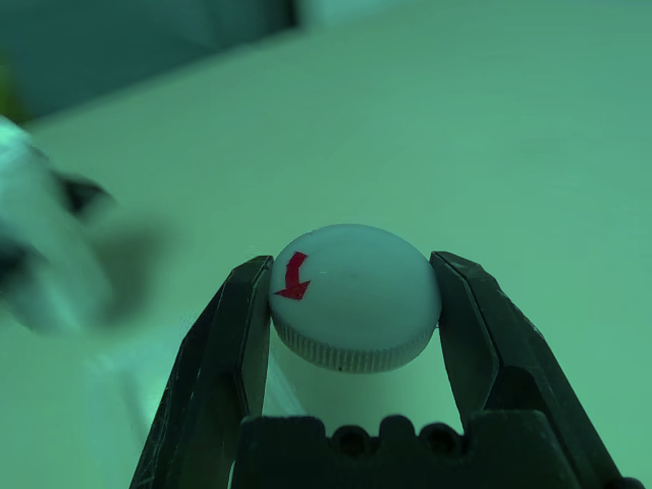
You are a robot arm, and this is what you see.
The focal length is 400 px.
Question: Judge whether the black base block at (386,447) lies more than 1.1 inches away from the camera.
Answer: Yes.

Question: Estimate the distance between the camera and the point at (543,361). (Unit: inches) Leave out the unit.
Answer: 3.1

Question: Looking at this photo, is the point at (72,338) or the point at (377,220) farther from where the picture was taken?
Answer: point at (377,220)

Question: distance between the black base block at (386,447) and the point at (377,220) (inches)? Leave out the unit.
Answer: 12.6

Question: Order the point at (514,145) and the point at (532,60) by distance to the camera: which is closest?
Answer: point at (514,145)

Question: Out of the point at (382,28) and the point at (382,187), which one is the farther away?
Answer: point at (382,28)

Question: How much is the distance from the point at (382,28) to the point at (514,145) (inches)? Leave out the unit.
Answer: 21.6

